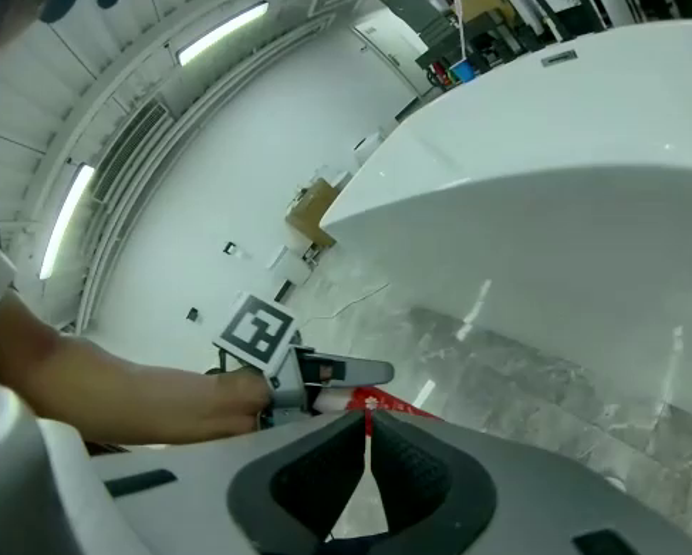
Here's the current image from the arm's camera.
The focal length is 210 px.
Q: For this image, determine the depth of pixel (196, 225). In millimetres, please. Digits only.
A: 2756
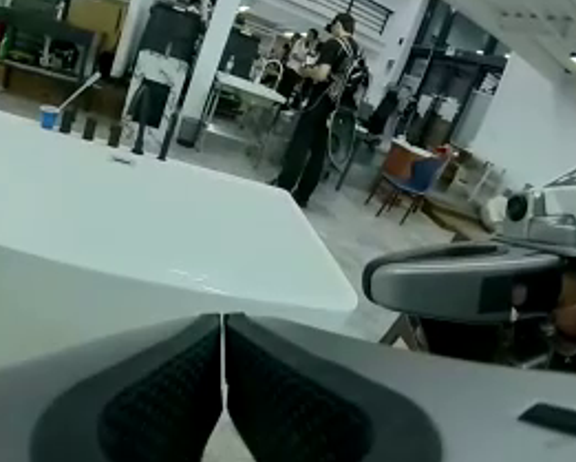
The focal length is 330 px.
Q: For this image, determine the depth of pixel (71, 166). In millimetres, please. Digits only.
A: 916
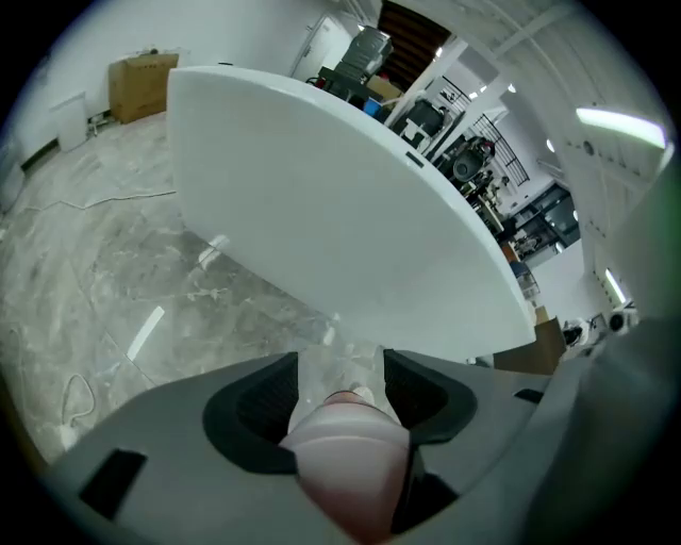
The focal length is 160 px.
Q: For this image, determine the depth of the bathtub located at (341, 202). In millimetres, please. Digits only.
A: 267
